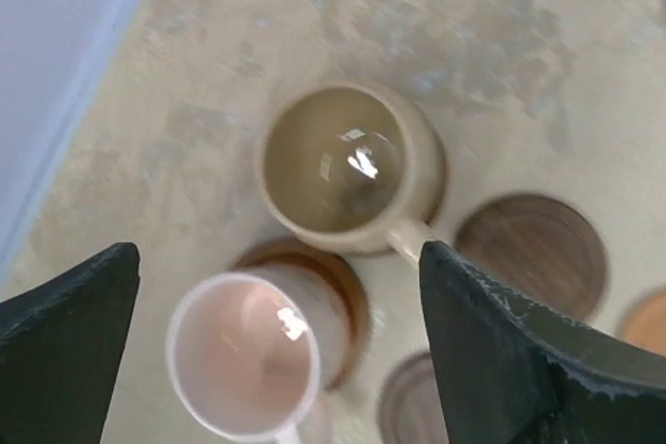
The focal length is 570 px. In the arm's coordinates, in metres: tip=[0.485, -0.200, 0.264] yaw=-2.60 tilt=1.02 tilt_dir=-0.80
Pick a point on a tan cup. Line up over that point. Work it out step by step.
Tan cup: at (348, 160)
Going straight down, the gripper lands at: (394, 250)
Gap right in the picture ≈ -0.042 m
Gap up in the picture ≈ 0.059 m
Picture right, in the arm's axes = (cos(yaw), sin(yaw)) = (cos(-2.60), sin(-2.60)) = (-0.857, -0.516)
Picture up, in the arm's axes = (-sin(yaw), cos(yaw)) = (0.516, -0.857)
Move = gap right * picture right + gap up * picture up = -0.042 * (-0.857, -0.516) + 0.059 * (0.516, -0.857) = (0.066, -0.029) m
Target = tip + move = (0.485, -0.200) + (0.066, -0.029) = (0.551, -0.229) m
Length of the move = sqrt(0.066^2 + (-0.029)^2) = 0.072 m
Already lined up (within 0.02 m)? 0.072 >= 0.02, so no
